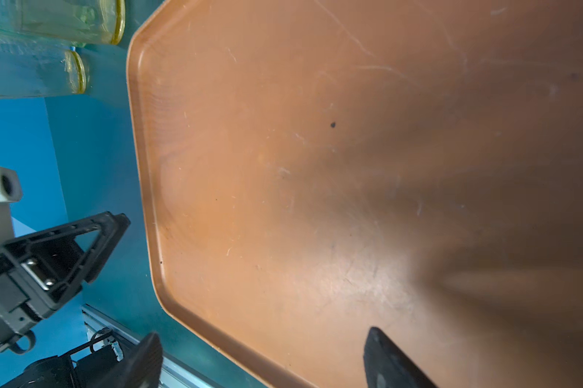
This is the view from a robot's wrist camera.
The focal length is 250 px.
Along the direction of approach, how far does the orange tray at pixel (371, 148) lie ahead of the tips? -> 2.1 in.
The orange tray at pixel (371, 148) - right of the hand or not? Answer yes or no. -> Yes.
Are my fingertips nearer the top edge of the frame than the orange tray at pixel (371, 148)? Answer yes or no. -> No.
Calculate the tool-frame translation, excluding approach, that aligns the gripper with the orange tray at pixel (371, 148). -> 2.2 in to the right, 2.2 in up.
